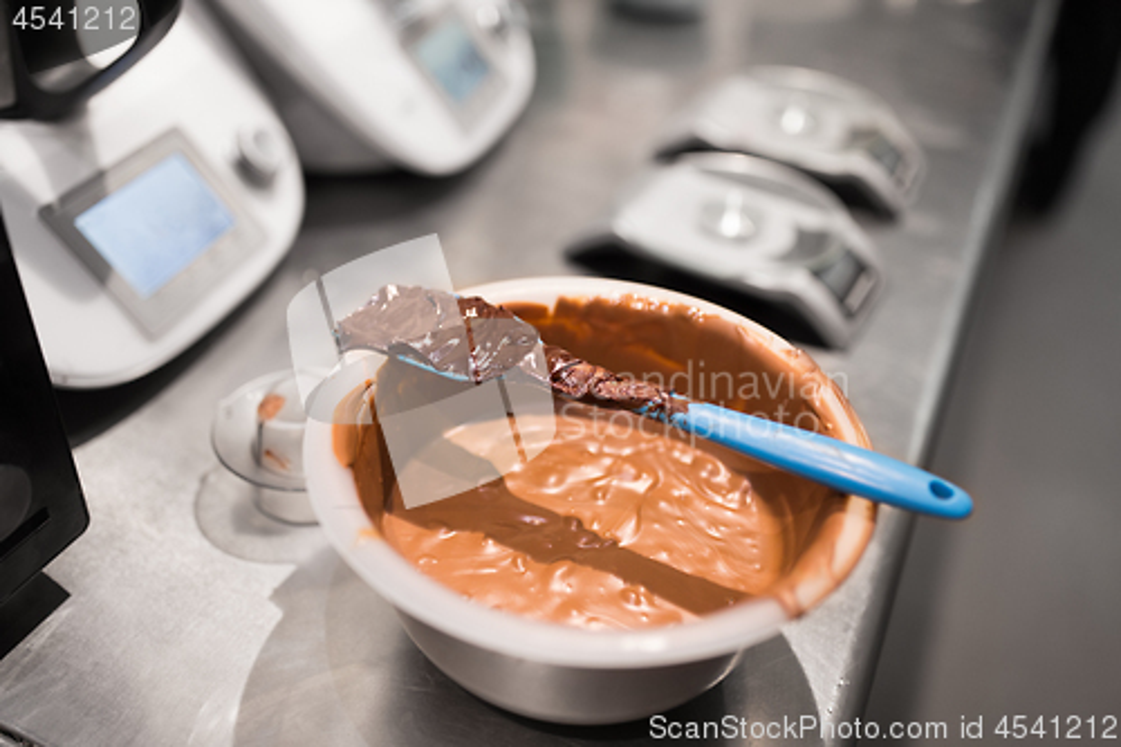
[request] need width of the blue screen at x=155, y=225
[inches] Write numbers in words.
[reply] Three inches.
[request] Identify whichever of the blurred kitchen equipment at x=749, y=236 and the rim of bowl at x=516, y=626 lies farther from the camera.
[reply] The blurred kitchen equipment.
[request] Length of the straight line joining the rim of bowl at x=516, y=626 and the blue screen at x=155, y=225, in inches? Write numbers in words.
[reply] Seventeen inches.
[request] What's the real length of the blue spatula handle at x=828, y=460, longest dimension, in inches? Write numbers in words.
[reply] Six inches.
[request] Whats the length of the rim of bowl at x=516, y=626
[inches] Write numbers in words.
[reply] Nine inches.
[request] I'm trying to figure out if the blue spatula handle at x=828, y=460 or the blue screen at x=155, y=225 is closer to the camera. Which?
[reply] The blue spatula handle.
